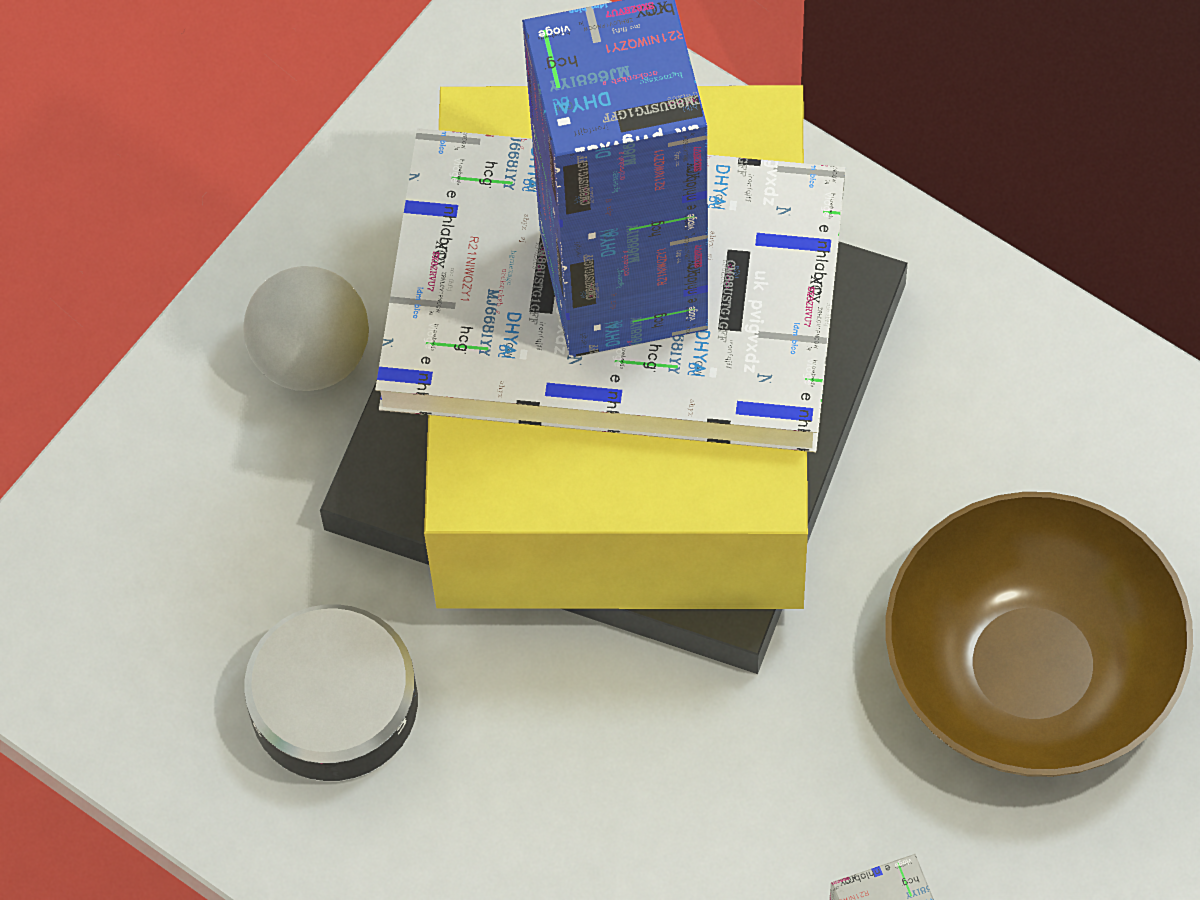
depth to the book near <510, 332>: 1.92 m
true distance the spot at <567, 177> to the can near <331, 692>: 0.34 m
the ball near <306, 328> camera depth: 2.01 m
measured depth of the can near <331, 692>: 1.95 m
viewer distance to the spot at <701, 458>: 1.91 m
the bowl near <1039, 633> z distance from camera: 1.99 m
